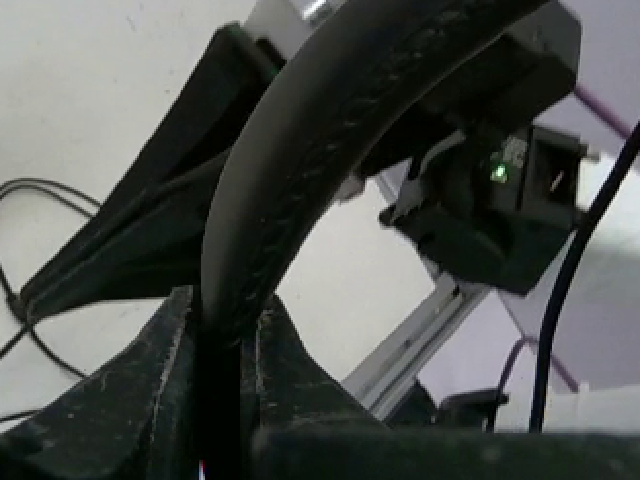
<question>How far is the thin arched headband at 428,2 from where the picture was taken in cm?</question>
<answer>10.1 centimeters</answer>
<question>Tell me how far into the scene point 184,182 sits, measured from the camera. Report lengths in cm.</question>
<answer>28.1 centimeters</answer>
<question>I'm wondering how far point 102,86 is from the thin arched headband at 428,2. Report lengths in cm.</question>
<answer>55.4 centimeters</answer>
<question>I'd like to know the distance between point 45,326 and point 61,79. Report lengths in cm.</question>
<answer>20.1 centimeters</answer>
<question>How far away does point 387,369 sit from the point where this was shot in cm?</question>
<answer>73.6 centimeters</answer>
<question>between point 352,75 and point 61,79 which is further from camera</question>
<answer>point 61,79</answer>
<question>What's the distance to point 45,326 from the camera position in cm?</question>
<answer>51.3 centimeters</answer>
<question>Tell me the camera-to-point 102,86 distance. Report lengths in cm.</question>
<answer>61.1 centimeters</answer>
